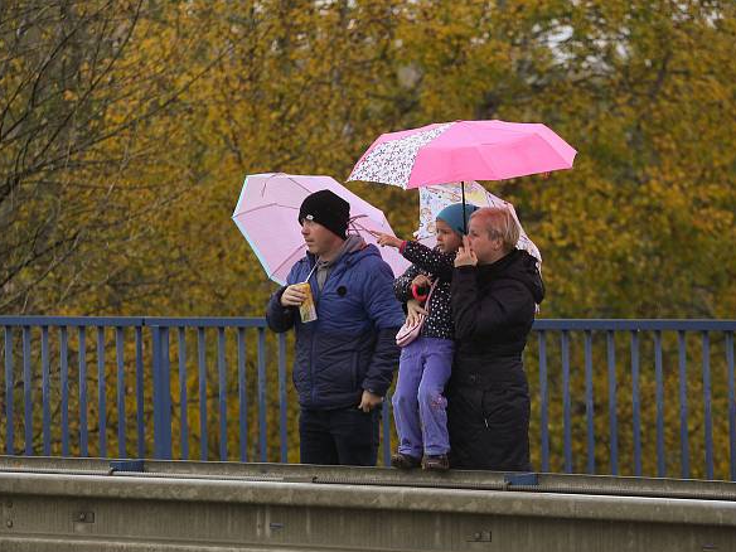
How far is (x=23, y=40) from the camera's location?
25.5 m

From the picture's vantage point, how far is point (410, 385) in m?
12.2

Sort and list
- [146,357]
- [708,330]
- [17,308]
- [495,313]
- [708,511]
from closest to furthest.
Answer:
[708,511] → [495,313] → [708,330] → [17,308] → [146,357]

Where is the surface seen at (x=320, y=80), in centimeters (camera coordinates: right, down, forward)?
(-67, -279, 4657)

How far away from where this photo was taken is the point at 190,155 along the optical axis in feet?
134

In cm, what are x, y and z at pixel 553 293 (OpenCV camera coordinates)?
(280, 26, 4924)

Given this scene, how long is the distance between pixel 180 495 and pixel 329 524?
0.48m

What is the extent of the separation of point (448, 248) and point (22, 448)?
15.9 m

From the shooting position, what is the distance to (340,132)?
1849 inches

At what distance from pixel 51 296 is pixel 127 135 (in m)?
1.87

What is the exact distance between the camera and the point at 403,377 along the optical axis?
12261 millimetres

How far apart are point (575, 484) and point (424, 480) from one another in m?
0.53

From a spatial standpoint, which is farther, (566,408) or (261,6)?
(261,6)

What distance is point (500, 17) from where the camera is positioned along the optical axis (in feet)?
159

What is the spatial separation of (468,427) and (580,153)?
38.2 metres

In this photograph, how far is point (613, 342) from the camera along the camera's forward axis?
50.2 feet

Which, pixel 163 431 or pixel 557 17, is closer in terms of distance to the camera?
pixel 163 431

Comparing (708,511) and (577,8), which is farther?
(577,8)

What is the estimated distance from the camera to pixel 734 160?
171 feet

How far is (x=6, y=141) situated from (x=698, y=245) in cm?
2691

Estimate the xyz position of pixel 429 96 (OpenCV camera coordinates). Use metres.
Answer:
(0.93, -2.73, 49.61)

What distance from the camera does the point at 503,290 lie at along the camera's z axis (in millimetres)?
11800

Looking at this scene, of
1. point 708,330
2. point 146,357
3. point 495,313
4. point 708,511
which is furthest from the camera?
point 146,357
